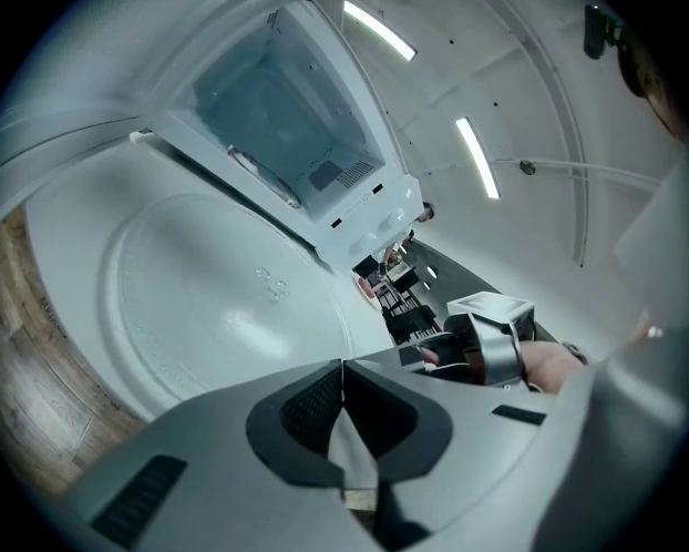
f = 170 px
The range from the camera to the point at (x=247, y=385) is 6.4 cm.
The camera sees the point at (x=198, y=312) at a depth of 8.6 cm.
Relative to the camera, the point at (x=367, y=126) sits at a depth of 20.2 cm.
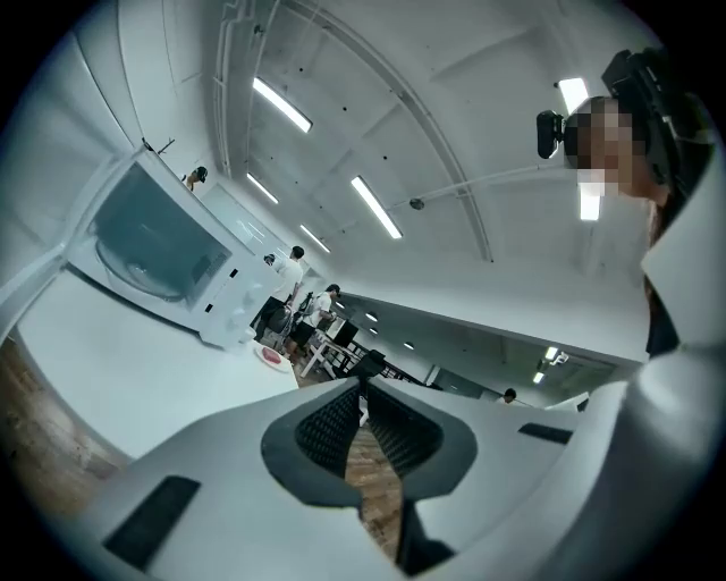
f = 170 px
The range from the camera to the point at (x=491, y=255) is 219.7 cm.
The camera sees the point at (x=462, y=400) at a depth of 6.7 cm.
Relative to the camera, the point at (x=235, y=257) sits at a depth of 33.0 cm.
